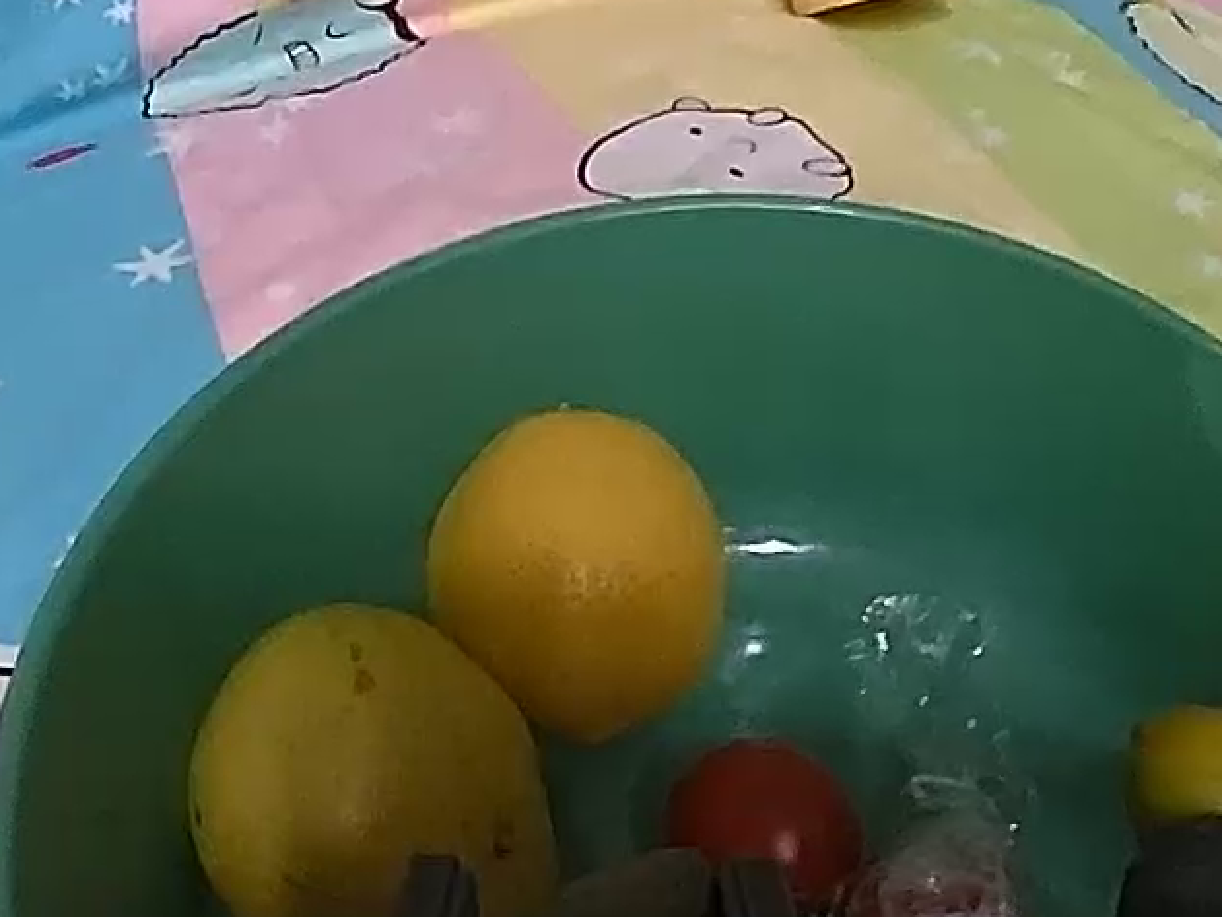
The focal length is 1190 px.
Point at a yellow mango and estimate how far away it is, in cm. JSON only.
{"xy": [362, 801], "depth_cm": 15.6}
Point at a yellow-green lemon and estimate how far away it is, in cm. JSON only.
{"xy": [1219, 770], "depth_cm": 9.9}
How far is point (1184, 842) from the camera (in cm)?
9.5
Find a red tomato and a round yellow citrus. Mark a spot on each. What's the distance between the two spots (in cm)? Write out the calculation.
Red tomato: at (762, 813), depth ~ 18.6 cm
Round yellow citrus: at (577, 570), depth ~ 19.0 cm
Gap in the image plane ~ 4.8 cm
Depth gap = 19.0 - 18.6 = 0.4 cm
Distance = sqrt(gap in the image plane**2 + depth gap**2) = sqrt(4.8**2 + 0.4**2) = 4.8 cm
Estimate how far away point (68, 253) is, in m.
0.313
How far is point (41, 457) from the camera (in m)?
0.261
